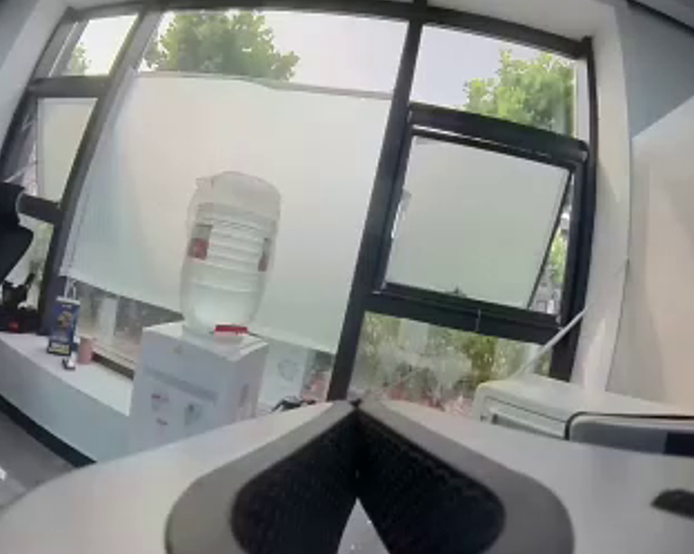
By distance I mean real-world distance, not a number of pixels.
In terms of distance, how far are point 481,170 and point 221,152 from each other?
125.2cm

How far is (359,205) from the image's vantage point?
1445 mm

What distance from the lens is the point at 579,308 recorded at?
1.254 metres

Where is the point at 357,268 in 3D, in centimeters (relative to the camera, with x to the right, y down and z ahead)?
(4.0, -3.5, 134.2)

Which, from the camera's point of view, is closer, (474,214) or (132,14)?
(474,214)

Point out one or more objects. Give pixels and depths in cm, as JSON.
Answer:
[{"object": "white cabinet", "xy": [196, 383], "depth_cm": 83.7}]

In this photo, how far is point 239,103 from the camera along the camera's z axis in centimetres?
153.0

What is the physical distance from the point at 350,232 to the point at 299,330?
0.482 metres

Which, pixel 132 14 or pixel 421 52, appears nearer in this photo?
pixel 421 52

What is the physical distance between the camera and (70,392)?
3.890 feet

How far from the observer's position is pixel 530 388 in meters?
0.514

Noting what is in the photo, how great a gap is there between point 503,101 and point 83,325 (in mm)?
2510

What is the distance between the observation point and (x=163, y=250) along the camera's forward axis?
1.537 meters

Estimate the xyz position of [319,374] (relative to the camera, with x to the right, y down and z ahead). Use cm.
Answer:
(-12.4, 43.7, 147.7)

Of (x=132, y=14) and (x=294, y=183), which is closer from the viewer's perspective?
(x=294, y=183)

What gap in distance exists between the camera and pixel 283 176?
4.879 feet

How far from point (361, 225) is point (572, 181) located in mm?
1016

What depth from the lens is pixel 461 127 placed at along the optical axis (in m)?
1.363
